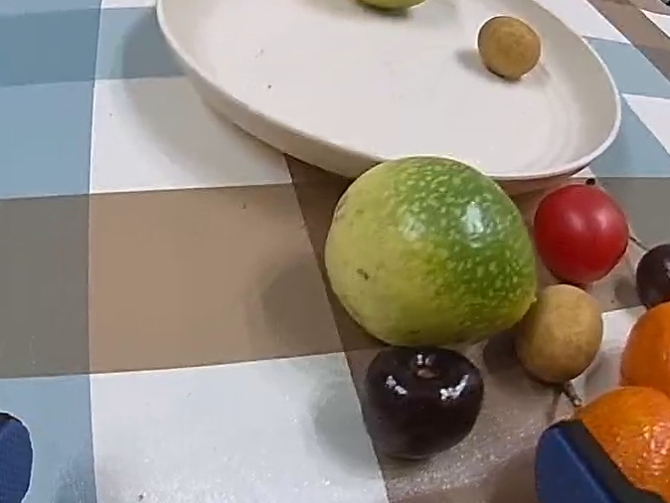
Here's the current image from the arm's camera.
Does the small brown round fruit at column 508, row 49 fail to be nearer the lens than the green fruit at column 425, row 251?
Yes
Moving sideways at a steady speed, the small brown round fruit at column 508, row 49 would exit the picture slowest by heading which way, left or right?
Left
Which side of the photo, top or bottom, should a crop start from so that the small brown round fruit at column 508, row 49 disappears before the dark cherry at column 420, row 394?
Top
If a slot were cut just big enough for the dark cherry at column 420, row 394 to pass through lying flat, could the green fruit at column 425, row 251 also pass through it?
No
